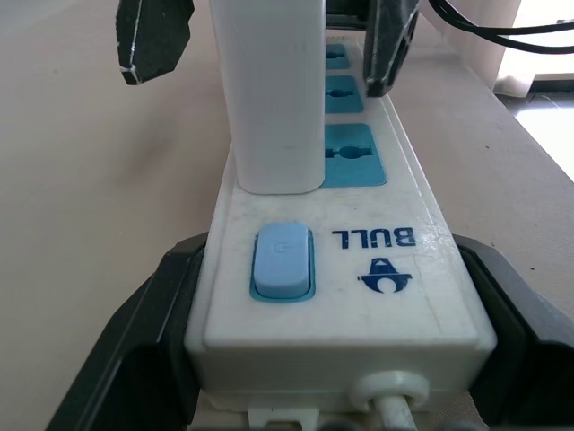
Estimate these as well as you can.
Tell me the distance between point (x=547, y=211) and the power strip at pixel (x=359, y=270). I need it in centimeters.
~10.5 cm
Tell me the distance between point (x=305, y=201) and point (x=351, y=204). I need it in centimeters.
~1.1 cm
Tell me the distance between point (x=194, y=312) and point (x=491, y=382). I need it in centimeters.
~5.6 cm
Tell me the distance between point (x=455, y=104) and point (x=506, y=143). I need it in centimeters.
~4.4 cm
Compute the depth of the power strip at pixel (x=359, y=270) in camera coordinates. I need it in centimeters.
~7.1 cm
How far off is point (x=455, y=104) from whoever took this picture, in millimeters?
~201 mm
